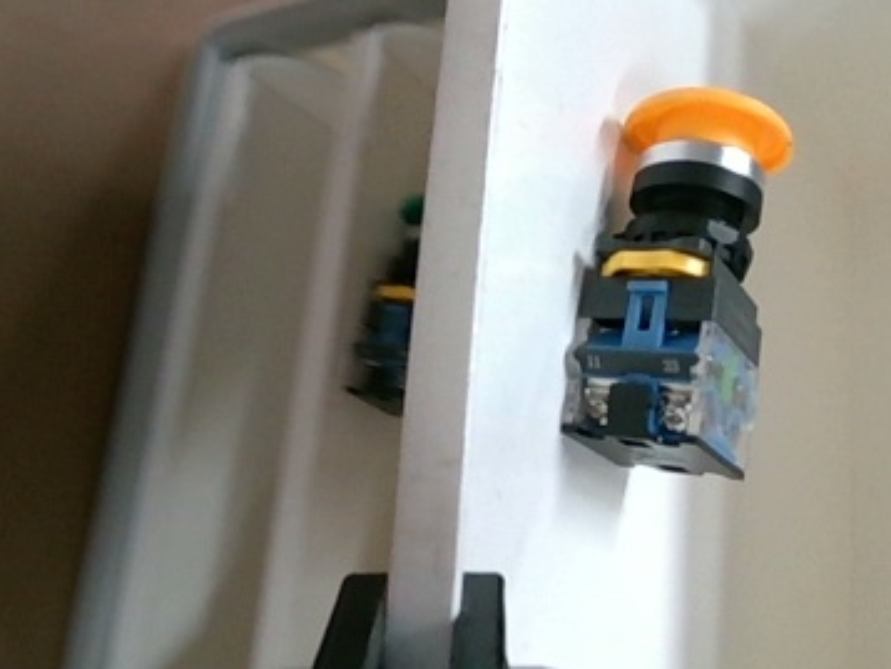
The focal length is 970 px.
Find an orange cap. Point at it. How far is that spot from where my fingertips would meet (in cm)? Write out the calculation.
Where the fingertips would meet: at (422, 631), depth ≈ 16.4 cm
Orange cap: at (693, 113), depth ≈ 20.4 cm
Ahead = object depth - fingertip depth = 20.4 - 16.4 = 4.0 cm
Right of the fingertips ≈ 5.5 cm
Down from the fingertips ≈ -9.5 cm
Straight-line distance = √(ahead² + right² + down²) = √(4.0² + 5.5² + (-9.5)²) = 11.7 cm
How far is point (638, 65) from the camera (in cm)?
22.7
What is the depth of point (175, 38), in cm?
38.6
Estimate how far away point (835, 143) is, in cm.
28.6
